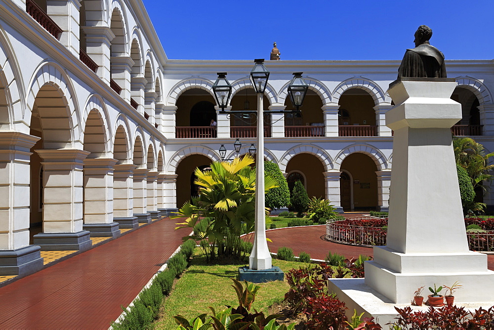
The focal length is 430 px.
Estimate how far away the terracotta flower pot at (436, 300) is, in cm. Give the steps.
Endpoints: (427, 300), (444, 300)
True span ≈ 16.0 cm
Apparent span = 444 - 427 = 17 px
Distance = focal length * true span / apparent span = 430 * 16.0 / 17 = 404.7 cm
